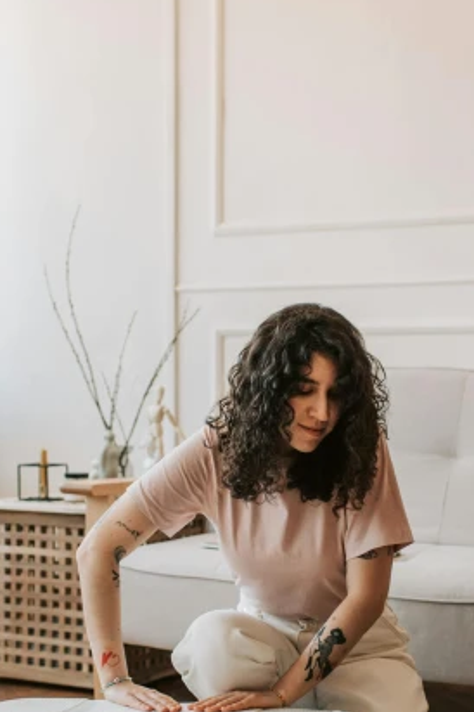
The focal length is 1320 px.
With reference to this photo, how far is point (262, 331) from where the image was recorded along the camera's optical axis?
2075 millimetres

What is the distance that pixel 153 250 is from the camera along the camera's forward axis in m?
4.18

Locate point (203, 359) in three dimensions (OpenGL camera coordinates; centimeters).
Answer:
(-10, -1, -406)

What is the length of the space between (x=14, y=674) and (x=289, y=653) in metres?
1.49

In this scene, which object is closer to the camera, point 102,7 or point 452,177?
point 452,177

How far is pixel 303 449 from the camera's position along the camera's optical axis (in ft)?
6.61

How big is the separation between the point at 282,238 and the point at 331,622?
2022mm

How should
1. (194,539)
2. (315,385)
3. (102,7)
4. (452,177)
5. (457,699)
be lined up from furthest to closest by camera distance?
(102,7) > (452,177) > (194,539) > (457,699) > (315,385)

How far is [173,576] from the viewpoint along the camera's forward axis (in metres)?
2.80

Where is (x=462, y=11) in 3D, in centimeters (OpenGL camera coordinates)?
(61, 93, -365)

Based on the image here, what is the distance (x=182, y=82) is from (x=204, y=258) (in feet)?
1.82

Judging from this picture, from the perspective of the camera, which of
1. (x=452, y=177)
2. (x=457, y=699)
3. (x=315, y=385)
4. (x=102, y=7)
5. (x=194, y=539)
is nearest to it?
(x=315, y=385)

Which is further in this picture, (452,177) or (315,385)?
(452,177)

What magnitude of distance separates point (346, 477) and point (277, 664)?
33cm

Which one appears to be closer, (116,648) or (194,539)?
(116,648)

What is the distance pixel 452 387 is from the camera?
318cm

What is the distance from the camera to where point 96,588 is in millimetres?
2068

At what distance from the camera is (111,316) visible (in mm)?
4256

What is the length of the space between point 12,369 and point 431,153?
5.31 ft

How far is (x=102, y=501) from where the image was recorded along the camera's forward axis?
126 inches

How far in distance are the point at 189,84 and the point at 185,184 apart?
31 cm

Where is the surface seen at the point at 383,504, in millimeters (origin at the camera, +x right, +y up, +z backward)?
(231, -235, -2066)

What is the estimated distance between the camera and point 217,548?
9.64 ft
